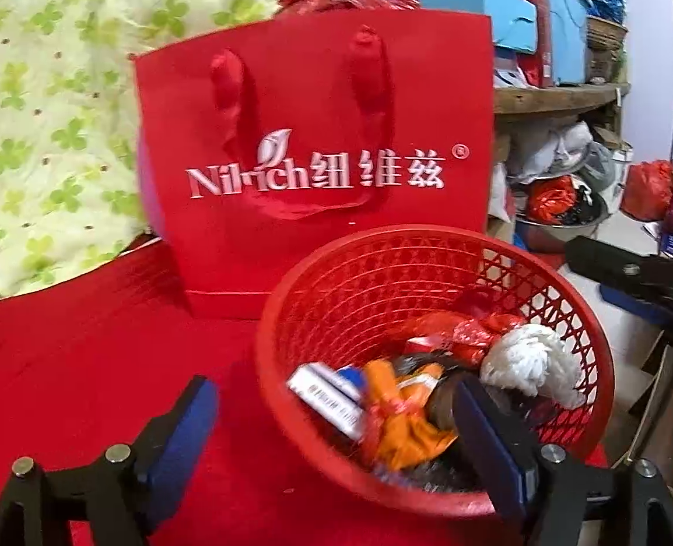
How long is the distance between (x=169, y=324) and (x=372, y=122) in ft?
1.17

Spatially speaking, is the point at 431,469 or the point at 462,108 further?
the point at 462,108

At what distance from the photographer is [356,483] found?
14.2 cm

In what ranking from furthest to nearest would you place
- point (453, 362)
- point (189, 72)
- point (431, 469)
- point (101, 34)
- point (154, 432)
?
point (101, 34) → point (189, 72) → point (453, 362) → point (431, 469) → point (154, 432)

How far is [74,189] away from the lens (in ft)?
2.30

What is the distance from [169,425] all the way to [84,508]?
3.4 centimetres

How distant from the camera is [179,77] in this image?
0.924ft

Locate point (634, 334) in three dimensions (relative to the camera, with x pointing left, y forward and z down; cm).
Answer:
(-89.9, 78.7, 17.5)

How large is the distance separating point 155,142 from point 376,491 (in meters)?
0.36

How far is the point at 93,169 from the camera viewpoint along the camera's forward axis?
28.93 inches

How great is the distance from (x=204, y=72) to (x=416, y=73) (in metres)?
0.19

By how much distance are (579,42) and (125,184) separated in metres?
1.35

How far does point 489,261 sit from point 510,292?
33 millimetres

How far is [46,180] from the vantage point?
666 millimetres

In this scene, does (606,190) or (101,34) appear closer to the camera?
(101,34)

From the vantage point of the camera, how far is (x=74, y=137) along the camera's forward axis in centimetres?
69.7

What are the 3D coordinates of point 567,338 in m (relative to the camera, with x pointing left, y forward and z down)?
(-0.179, 0.232, 0.049)

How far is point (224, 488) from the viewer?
0.26 m

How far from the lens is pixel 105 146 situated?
0.74m

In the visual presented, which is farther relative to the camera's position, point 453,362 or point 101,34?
point 101,34

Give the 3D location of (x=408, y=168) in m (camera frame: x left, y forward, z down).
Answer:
(-0.066, 0.317, -0.097)

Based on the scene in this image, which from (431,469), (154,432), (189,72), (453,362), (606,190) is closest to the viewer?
(154,432)

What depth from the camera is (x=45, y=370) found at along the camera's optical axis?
0.39 meters
